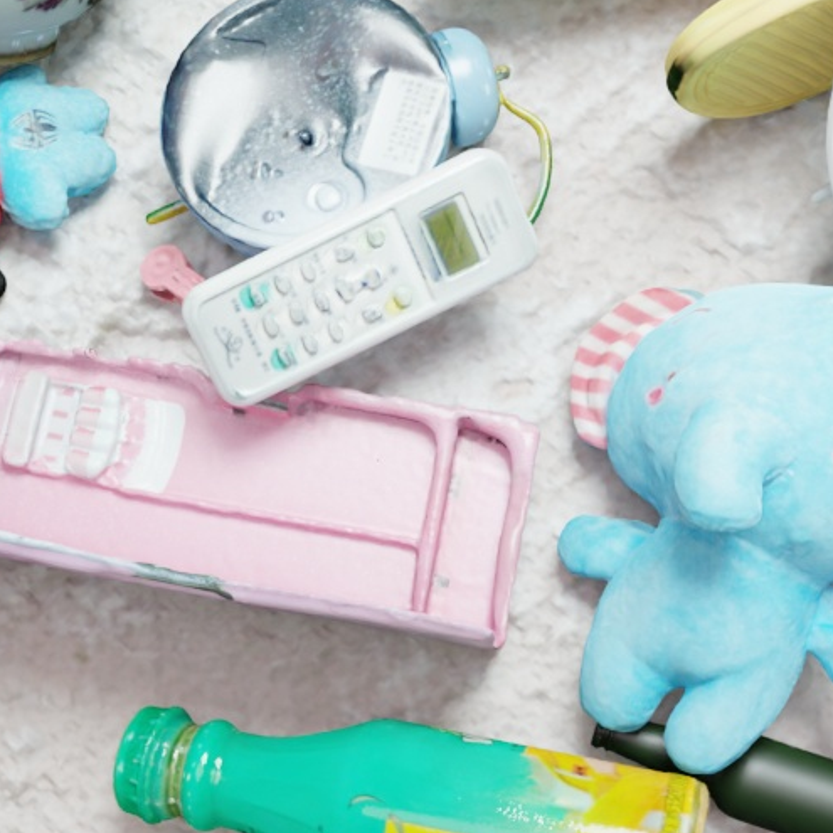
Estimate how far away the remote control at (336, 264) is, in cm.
58.3
